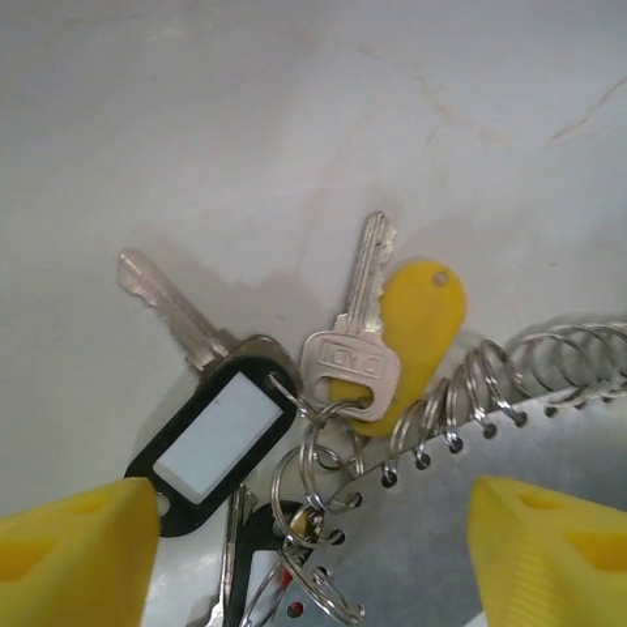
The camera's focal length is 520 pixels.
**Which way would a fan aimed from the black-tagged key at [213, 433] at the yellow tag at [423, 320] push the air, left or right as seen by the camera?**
right

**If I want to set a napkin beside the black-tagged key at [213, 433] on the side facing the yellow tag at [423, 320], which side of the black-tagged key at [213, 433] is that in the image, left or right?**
right

